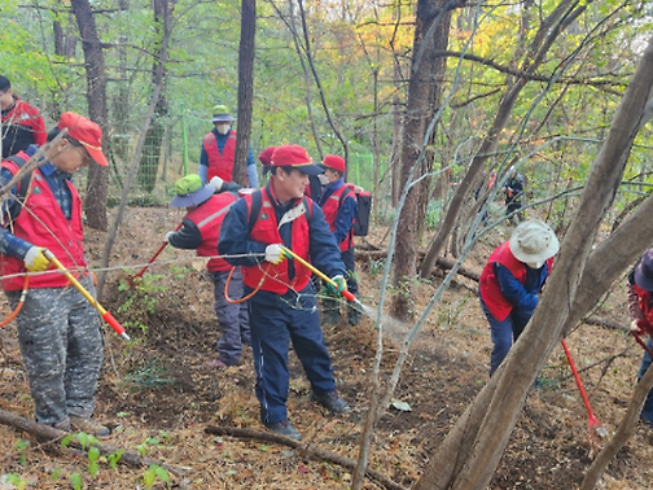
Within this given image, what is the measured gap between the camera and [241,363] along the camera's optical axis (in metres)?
5.11

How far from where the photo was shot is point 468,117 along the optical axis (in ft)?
28.2

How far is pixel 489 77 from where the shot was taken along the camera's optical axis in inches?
277

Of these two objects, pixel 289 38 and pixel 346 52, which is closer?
pixel 346 52

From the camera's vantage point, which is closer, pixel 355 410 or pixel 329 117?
pixel 355 410

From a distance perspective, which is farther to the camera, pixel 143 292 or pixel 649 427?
pixel 143 292

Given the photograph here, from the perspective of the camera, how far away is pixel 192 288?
6.65m

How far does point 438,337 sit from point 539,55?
3.30 m

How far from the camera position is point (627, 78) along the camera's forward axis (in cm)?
418

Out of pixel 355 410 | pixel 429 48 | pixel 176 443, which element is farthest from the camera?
pixel 429 48

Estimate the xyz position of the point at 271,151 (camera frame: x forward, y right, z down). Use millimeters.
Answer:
(5806, -616, -1066)

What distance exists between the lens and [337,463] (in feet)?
10.6

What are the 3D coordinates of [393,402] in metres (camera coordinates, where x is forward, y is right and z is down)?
(4.32, 0.59, 1.39)

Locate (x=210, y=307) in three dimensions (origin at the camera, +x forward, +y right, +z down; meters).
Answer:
(6.32, -1.43, 0.79)

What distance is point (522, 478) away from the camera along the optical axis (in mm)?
3403

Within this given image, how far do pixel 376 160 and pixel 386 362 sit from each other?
5.55 metres

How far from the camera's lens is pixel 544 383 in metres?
4.90

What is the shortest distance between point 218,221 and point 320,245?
1.34 m

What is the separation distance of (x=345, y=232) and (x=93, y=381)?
305 cm

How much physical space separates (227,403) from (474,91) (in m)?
7.07

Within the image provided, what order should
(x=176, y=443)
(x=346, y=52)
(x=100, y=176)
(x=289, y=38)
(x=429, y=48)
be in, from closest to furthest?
(x=176, y=443) < (x=429, y=48) < (x=100, y=176) < (x=346, y=52) < (x=289, y=38)

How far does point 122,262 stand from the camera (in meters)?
7.09

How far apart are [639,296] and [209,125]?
37.9 feet
